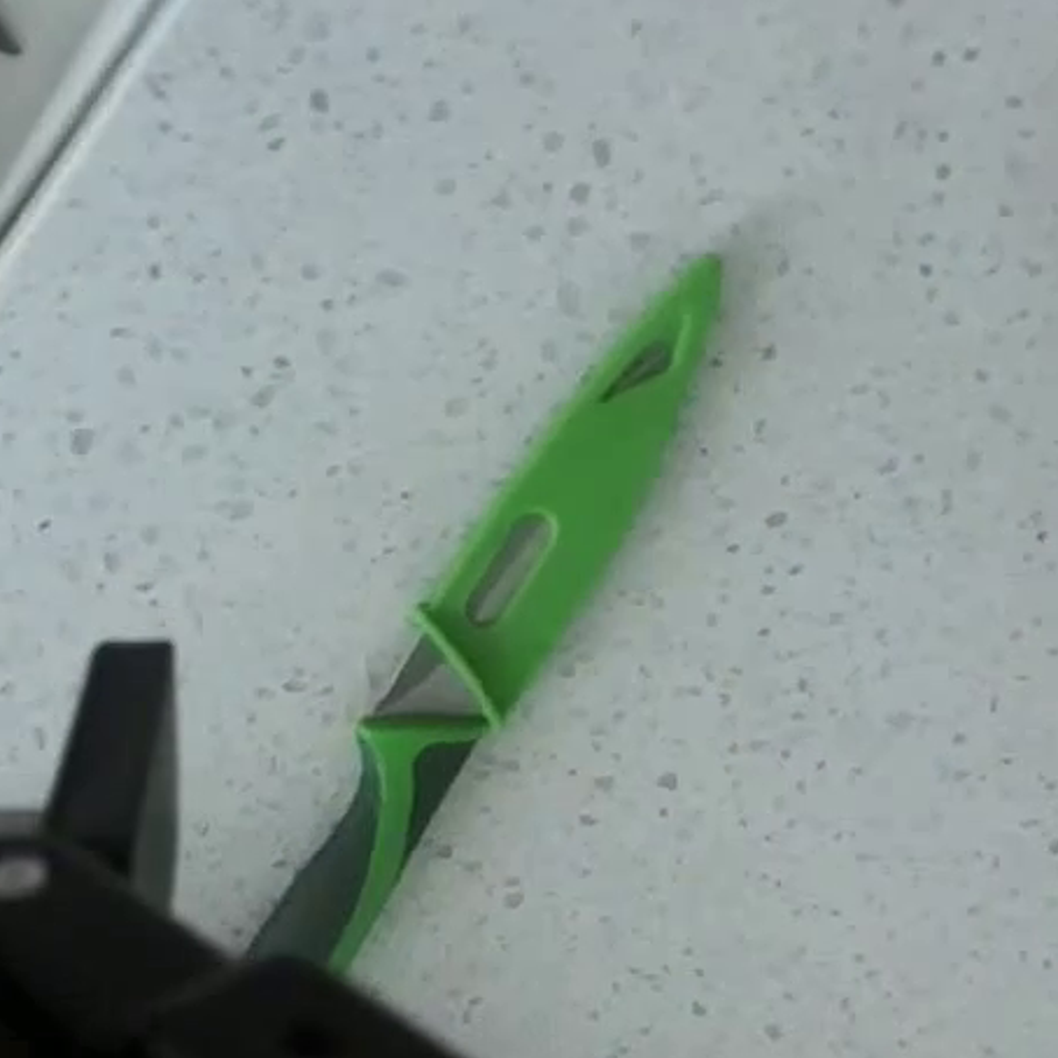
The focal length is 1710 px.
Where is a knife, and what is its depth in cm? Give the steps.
Location: (497, 611)
Endpoints: (444, 579), (551, 649)
Size in the image = sqrt((551 - 444)**2 + (649 - 579)**2) = 128 px
Real size ~ 2.7 cm
Depth = focal length * real size / size in the image = 1710 * 2.7 / 128 = 36.1 cm
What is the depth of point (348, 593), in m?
0.346
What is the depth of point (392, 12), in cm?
30.2
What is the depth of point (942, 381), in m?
0.337
